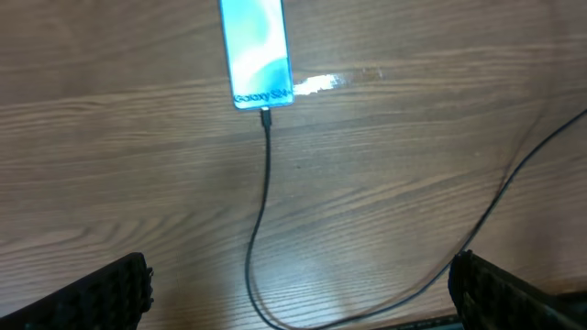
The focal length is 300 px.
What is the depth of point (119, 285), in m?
0.08
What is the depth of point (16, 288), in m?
0.38
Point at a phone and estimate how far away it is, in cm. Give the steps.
Position in the image: (253, 19)
Endpoints: (228, 56), (287, 48)
Size in pixels = sqrt((287 - 228)^2 + (56 - 48)^2) = 60 px
Real size: about 7.2 cm
Depth = focal length * real size / size in pixels = 300 * 7.2 / 60 = 36.0 cm
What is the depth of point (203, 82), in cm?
36.9
